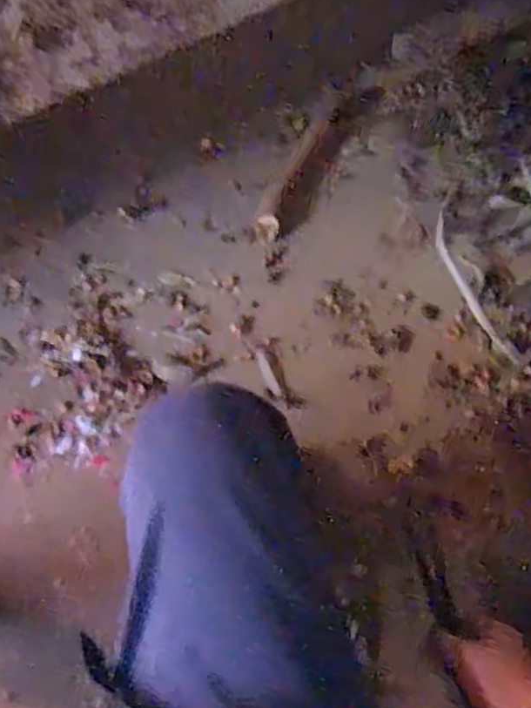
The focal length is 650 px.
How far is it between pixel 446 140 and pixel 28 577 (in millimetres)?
838

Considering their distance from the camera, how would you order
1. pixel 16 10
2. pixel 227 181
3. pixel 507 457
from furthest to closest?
1. pixel 227 181
2. pixel 507 457
3. pixel 16 10

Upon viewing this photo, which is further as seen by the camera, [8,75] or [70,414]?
[70,414]

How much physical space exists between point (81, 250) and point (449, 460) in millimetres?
597

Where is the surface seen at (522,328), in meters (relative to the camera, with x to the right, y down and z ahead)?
(0.360, -0.034, 0.919)

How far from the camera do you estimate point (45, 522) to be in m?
0.86

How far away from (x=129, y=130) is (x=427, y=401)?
54.6 centimetres

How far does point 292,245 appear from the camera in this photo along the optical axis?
978 millimetres

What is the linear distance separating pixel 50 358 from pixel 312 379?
1.207 ft

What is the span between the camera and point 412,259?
0.97 m

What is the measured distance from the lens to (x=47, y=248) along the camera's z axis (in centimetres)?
92.0

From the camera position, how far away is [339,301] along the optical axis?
959mm

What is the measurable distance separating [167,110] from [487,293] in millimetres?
509

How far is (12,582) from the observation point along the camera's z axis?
0.83 m

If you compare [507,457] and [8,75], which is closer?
[8,75]

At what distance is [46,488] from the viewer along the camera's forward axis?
86.4 centimetres

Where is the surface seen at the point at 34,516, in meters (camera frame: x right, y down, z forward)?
(-0.311, 0.219, 0.856)

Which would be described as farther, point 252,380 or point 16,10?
point 252,380

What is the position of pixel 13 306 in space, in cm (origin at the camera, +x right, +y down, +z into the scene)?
(-35.2, -6.6, 91.3)

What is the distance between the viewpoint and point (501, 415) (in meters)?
0.90

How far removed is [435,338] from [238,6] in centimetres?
50.3

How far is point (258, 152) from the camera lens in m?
0.97

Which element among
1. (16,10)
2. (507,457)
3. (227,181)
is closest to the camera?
(16,10)
